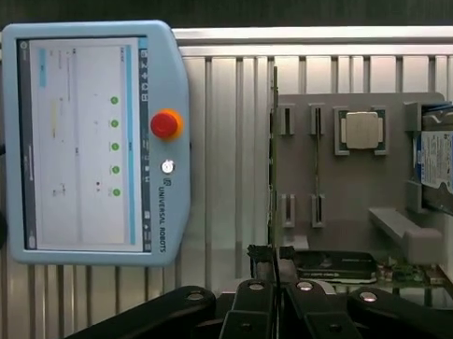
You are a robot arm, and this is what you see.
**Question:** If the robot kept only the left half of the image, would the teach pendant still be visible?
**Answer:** Yes.

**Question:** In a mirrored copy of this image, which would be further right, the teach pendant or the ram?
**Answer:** The teach pendant.

